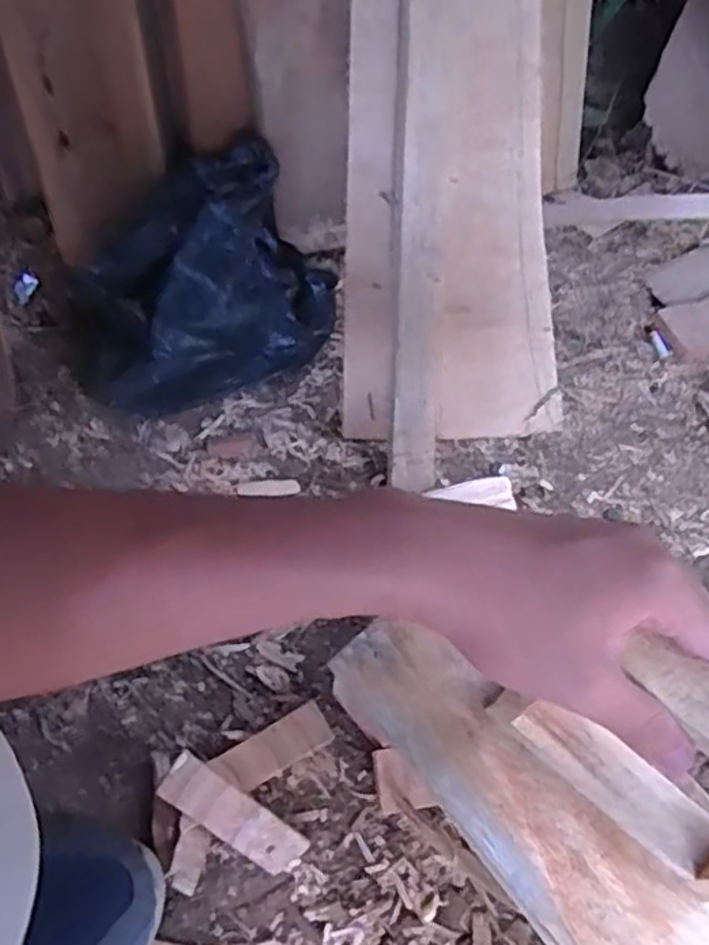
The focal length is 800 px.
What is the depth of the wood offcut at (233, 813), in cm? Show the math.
Edges: (169, 771), (297, 863)
Real size ≈ 10.2 cm
Size in the image = √((297 - 169)² + (863 - 771)²) = 158 px
Distance = focal length × real size / size in the image = 800 × 10.2 / 158 = 51.6 cm
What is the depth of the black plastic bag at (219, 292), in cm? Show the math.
Edges: (89, 392), (330, 269)
Real size ≈ 22.9 cm
Size in the image = √((330 - 89)² + (392 - 269)²) = 271 px
Distance = focal length × real size / size in the image = 800 × 22.9 / 271 = 67.6 cm
